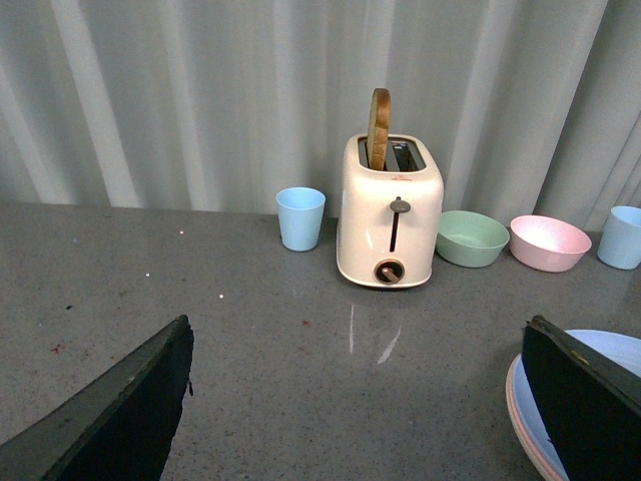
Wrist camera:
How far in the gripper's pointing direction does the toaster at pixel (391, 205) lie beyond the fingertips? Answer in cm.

35.8 cm.

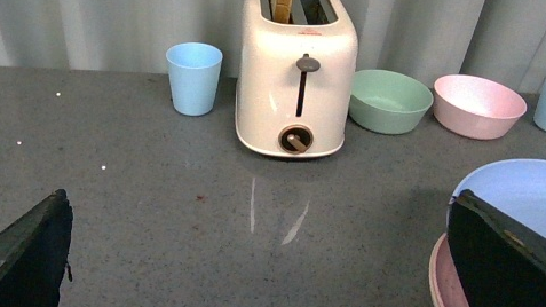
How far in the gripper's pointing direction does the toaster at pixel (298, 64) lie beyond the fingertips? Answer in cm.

35.7 cm.

